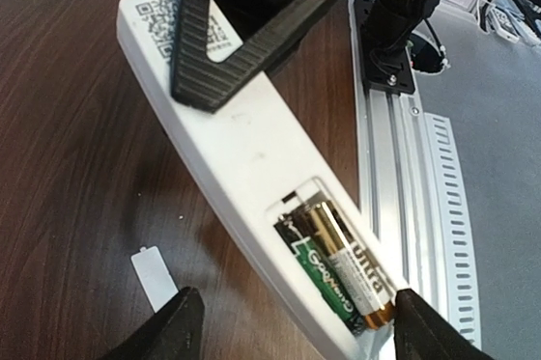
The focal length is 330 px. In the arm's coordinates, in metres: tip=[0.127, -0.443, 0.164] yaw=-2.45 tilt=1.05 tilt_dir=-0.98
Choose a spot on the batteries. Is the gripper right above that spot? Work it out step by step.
Batteries: pixel (339, 268)
Where the gripper would land: (297, 306)
Offset right in the image ≈ 0.010 m
Offset up in the image ≈ 0.011 m
Image right, in the arm's axes = (cos(yaw), sin(yaw)) = (cos(-2.45), sin(-2.45)) = (-0.770, -0.638)
Image up, in the arm's axes = (-sin(yaw), cos(yaw)) = (0.638, -0.770)
Move = offset right × image right + offset up × image up = 0.010 × (-0.770, -0.638) + 0.011 × (0.638, -0.770) = (-0.001, -0.015) m
New position = tip + move = (0.127, -0.443) + (-0.001, -0.015) = (0.126, -0.458) m
Length of the move = √((-0.001)² + (-0.015)²) = 0.015 m
Lined up (within 0.02 m)? 0.015 < 0.02, so yes
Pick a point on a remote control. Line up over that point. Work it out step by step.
Remote control: pixel (238, 138)
Where the gripper would land: (297, 306)
Offset right in the image ≈ -0.024 m
Offset up in the image ≈ 0.043 m
Image right, in the arm's axes = (cos(yaw), sin(yaw)) = (cos(-2.45), sin(-2.45)) = (-0.770, -0.638)
Image up, in the arm's axes = (-sin(yaw), cos(yaw)) = (0.638, -0.770)
Move = offset right × image right + offset up × image up = -0.024 × (-0.770, -0.638) + 0.043 × (0.638, -0.770) = (0.046, -0.018) m
New position = tip + move = (0.127, -0.443) + (0.046, -0.018) = (0.173, -0.461) m
Length of the move = √(0.046² + (-0.018)²) = 0.049 m
Lined up before the move (within 0.02 m)? 0.049 ≥ 0.02, so no
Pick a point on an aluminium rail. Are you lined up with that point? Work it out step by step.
Aluminium rail: pixel (402, 186)
Where the gripper would land: (297, 306)
Offset right in the image ≈ 0.136 m
Offset up in the image ≈ 0.133 m
Image right, in the arm's axes = (cos(yaw), sin(yaw)) = (cos(-2.45), sin(-2.45)) = (-0.770, -0.638)
Image up, in the arm's axes = (-sin(yaw), cos(yaw)) = (0.638, -0.770)
Move = offset right × image right + offset up × image up = 0.136 × (-0.770, -0.638) + 0.133 × (0.638, -0.770) = (-0.020, -0.189) m
New position = tip + move = (0.127, -0.443) + (-0.020, -0.189) = (0.107, -0.632) m
Length of the move = √((-0.020)² + (-0.189)²) = 0.190 m
Lined up (within 0.02 m)? 0.190 ≥ 0.02, so no
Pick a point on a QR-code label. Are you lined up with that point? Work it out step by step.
QR-code label: pixel (160, 20)
Where the gripper would land: (297, 306)
Offset right in the image ≈ -0.055 m
Offset up in the image ≈ 0.076 m
Image right, in the arm's axes = (cos(yaw), sin(yaw)) = (cos(-2.45), sin(-2.45)) = (-0.770, -0.638)
Image up, in the arm's axes = (-sin(yaw), cos(yaw)) = (0.638, -0.770)
Move = offset right × image right + offset up × image up = -0.055 × (-0.770, -0.638) + 0.076 × (0.638, -0.770) = (0.091, -0.023) m
New position = tip + move = (0.127, -0.443) + (0.091, -0.023) = (0.218, -0.466) m
Length of the move = √(0.091² + (-0.023)²) = 0.094 m
Lined up (within 0.02 m)? 0.094 ≥ 0.02, so no
